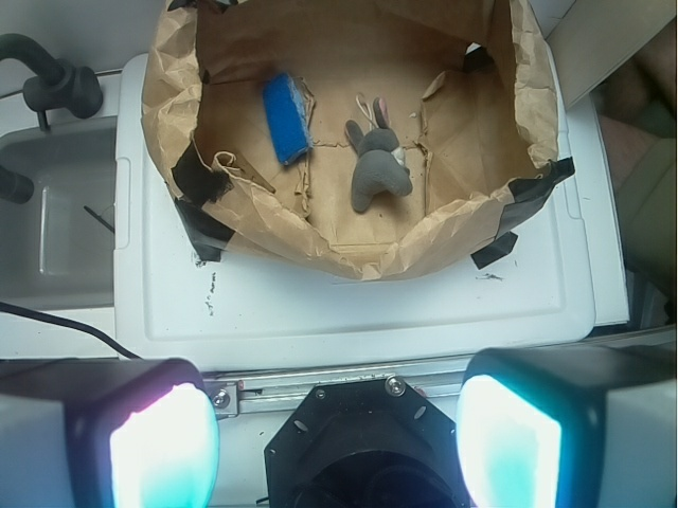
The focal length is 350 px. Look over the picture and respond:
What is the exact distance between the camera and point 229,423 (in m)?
0.282

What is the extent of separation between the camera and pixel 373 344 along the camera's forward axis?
0.954ft

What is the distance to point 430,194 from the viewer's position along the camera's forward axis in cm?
30.0

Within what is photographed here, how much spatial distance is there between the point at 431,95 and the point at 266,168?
0.160m

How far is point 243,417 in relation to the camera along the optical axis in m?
0.283

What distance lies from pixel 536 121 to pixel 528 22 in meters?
0.059

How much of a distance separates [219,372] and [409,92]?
0.971 feet

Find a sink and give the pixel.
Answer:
(57,212)

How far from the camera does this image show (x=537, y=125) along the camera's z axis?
7.39 inches

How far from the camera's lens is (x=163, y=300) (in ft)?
0.961

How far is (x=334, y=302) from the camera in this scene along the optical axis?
29.4 centimetres

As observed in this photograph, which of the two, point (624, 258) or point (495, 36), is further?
point (624, 258)

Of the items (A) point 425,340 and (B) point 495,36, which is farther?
(A) point 425,340

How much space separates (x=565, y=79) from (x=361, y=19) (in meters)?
0.201

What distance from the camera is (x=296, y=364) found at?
0.945ft

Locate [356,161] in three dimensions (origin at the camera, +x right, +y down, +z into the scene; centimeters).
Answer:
(2.8, -8.0, 28.5)

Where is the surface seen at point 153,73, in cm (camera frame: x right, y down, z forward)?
(-10.2, -11.2, 20.2)
